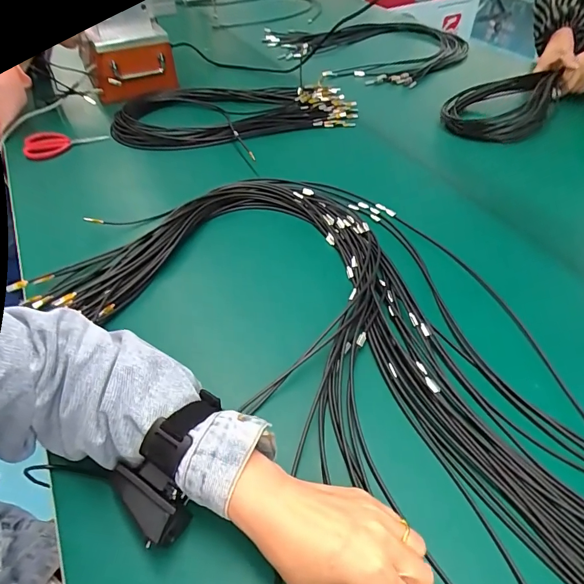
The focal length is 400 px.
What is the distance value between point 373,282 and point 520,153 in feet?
1.758

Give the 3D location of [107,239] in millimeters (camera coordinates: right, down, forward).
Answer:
(-350, -99, 767)

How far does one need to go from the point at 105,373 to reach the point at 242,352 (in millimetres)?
260

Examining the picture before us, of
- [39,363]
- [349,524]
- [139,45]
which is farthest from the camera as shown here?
[139,45]

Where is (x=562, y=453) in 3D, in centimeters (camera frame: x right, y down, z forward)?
(24.2, 14.4, 36.1)

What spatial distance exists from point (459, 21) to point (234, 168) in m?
2.033

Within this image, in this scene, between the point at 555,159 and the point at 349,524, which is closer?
the point at 349,524

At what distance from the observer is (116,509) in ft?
1.084

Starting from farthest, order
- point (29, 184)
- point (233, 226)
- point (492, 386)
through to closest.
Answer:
point (29, 184), point (233, 226), point (492, 386)

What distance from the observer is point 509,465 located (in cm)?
35.3

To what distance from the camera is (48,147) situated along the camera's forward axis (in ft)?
2.454

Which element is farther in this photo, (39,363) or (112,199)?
(112,199)

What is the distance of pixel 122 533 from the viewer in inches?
12.51

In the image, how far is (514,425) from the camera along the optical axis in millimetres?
379

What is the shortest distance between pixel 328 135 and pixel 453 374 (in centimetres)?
58.9

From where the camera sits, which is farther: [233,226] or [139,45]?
[139,45]

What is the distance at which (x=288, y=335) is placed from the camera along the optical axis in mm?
559

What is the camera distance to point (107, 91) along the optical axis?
0.871 metres

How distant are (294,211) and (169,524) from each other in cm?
44.9

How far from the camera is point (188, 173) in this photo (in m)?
0.776

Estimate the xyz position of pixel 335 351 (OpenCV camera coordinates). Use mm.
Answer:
(45, 61, 416)

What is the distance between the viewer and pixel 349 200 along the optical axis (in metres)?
0.631

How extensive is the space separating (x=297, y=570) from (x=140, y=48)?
0.934 metres
